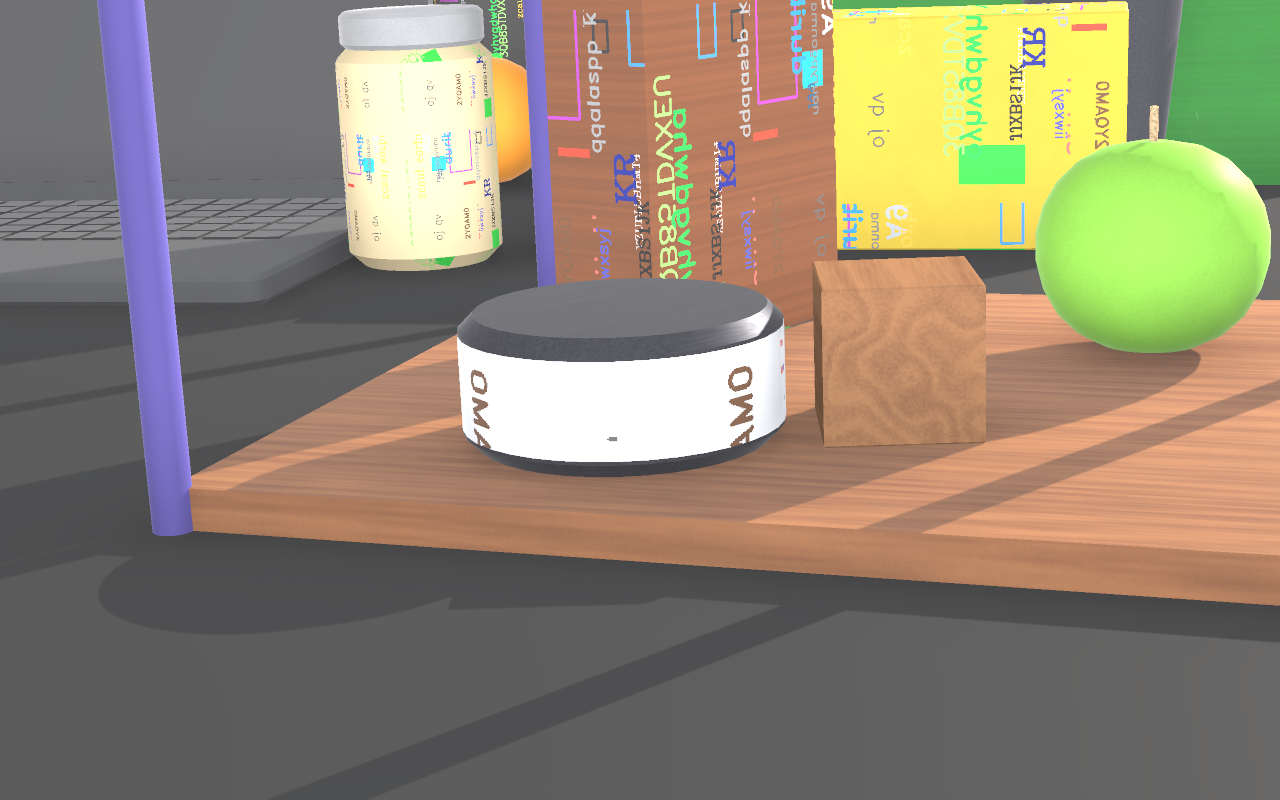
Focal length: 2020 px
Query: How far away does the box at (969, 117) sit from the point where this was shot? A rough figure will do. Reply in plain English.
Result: The camera is separated from the box at (969, 117) by 83 centimetres.
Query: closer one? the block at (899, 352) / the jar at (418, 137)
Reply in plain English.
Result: Between the block at (899, 352) and the jar at (418, 137), the one more in the foreground is the block.
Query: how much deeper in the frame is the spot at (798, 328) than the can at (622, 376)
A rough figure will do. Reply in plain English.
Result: Along the depth axis, the spot at (798, 328) lies beyond the can at (622, 376) by 17 centimetres.
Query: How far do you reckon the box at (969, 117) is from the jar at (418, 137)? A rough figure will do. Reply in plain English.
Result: Going straight from the box at (969, 117) to the jar at (418, 137) covers 23 centimetres.
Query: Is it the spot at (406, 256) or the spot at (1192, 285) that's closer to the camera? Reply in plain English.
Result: Comparing the spot at (406, 256) with the spot at (1192, 285), the nearer to the camera is the spot at (1192, 285).
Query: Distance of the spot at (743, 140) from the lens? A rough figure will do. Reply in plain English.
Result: Along the camera's viewing axis, the spot at (743, 140) is 62 centimetres out.
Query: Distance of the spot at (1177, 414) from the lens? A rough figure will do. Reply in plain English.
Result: From where the picture was taken, the spot at (1177, 414) is about 53 centimetres away.
